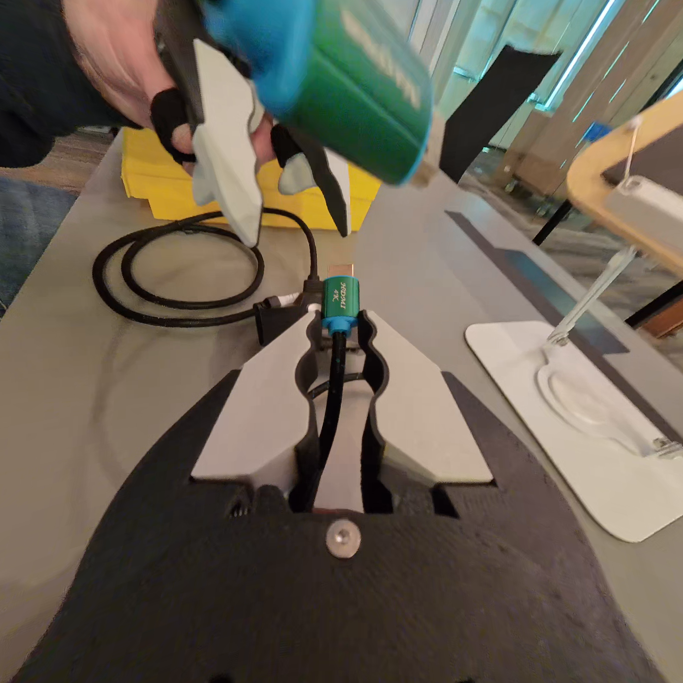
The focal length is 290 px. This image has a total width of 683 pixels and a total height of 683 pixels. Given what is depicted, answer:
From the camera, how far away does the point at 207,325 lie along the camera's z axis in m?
0.239

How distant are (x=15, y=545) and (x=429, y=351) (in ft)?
1.024

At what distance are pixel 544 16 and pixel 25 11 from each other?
656.6 cm

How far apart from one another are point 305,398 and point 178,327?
204 mm

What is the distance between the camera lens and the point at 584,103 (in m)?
2.717

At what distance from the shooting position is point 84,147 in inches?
69.43

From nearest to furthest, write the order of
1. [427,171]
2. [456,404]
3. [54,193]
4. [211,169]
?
[456,404] < [211,169] < [427,171] < [54,193]

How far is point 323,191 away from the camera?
20.0 cm

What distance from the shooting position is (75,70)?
0.596ft

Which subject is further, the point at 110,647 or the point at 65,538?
the point at 65,538

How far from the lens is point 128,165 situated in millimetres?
275

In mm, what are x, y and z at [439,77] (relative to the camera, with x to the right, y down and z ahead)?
(1403, -3772, 4086)

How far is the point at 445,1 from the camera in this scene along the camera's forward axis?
358.7cm

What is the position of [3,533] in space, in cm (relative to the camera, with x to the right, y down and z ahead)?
(-16.3, 9.3, 13.8)

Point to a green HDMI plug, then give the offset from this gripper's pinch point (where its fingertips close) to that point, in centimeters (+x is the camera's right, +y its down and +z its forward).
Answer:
(340, 297), offset (-0.1, -0.7, -1.0)

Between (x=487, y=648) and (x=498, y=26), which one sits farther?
(x=498, y=26)

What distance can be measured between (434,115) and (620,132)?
548.6 cm

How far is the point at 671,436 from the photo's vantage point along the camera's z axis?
12.39 inches
